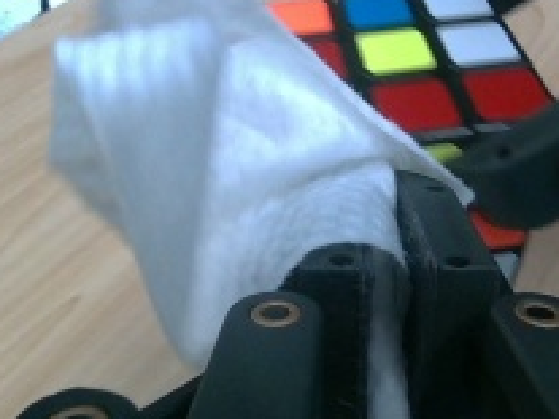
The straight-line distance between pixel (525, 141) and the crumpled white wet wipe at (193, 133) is 57 mm.
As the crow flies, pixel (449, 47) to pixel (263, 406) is 94 mm.
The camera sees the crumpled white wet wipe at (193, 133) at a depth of 96 mm.
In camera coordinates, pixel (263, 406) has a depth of 56 mm.
